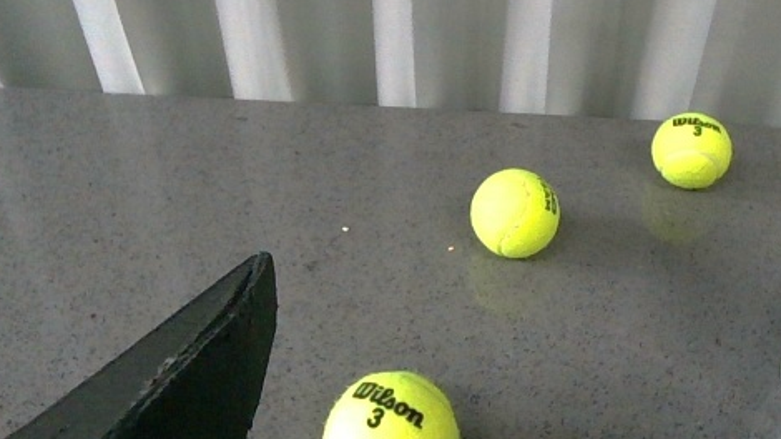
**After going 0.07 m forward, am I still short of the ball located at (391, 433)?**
Yes

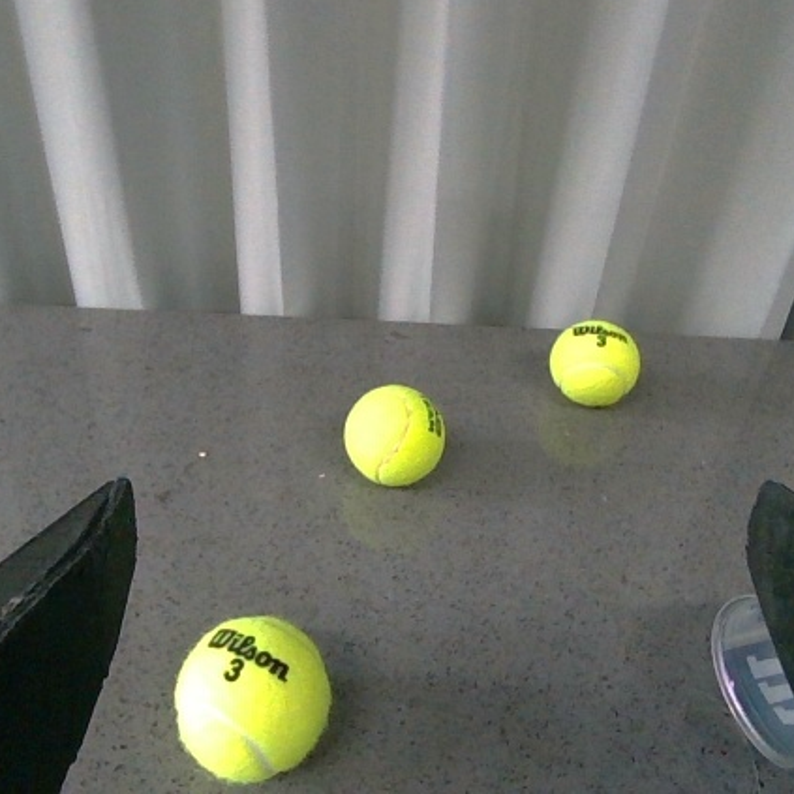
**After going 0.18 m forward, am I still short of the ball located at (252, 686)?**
No

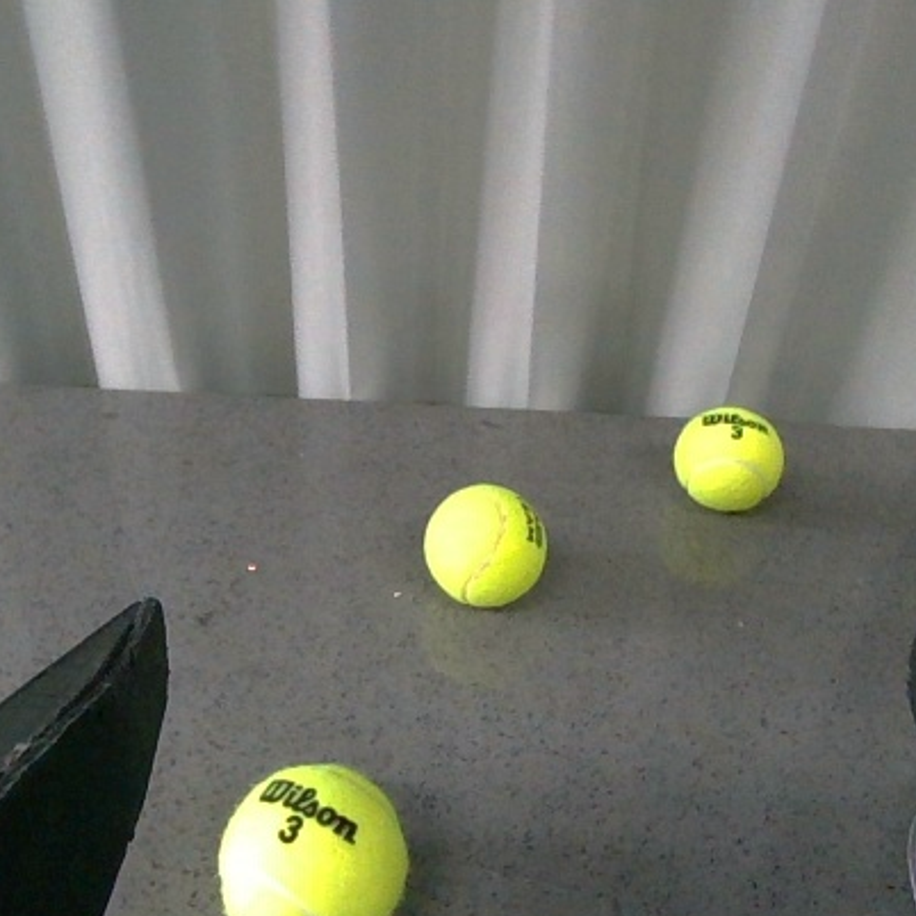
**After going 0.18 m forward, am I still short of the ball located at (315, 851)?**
No

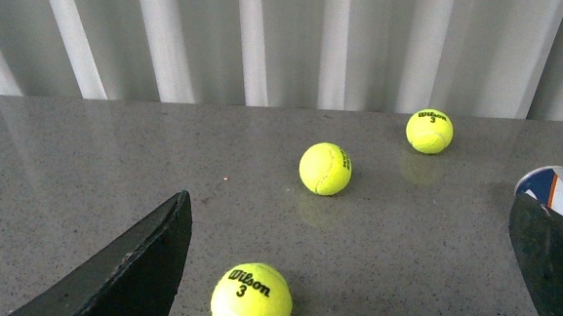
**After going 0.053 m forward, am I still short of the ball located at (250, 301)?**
Yes

